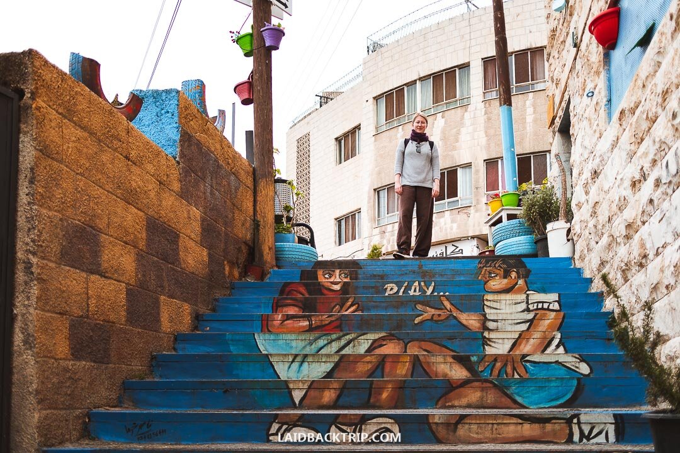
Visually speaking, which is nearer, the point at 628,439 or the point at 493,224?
the point at 628,439

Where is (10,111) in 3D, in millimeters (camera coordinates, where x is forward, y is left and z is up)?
(3791, 1679, 589)

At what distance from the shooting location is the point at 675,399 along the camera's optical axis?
2818 mm

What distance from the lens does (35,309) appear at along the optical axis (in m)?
3.76

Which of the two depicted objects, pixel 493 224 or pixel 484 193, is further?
pixel 484 193

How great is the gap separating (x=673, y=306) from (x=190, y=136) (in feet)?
12.8

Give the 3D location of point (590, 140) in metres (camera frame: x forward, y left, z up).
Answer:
(6.60, -2.22, 0.76)

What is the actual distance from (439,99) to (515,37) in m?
2.71

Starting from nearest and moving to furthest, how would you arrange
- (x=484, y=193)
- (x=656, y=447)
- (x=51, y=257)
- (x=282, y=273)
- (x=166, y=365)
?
1. (x=656, y=447)
2. (x=51, y=257)
3. (x=166, y=365)
4. (x=282, y=273)
5. (x=484, y=193)

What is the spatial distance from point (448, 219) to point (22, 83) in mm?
17169

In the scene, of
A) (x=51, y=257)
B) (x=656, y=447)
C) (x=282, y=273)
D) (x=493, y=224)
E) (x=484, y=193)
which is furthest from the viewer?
(x=484, y=193)

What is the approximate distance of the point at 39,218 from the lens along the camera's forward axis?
12.6 feet

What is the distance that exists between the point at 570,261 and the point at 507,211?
7.22 ft

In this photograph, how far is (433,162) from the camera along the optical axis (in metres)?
8.66

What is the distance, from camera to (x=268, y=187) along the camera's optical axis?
792 cm

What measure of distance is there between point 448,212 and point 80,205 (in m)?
16.8

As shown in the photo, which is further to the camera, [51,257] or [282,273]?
[282,273]

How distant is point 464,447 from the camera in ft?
12.5

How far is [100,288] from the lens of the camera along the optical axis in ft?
14.7

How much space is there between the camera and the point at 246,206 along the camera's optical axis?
25.0 feet

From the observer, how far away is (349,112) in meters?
24.4

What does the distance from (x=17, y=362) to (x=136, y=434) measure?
802mm

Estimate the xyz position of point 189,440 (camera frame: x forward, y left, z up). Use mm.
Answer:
(4125, 832, -1185)
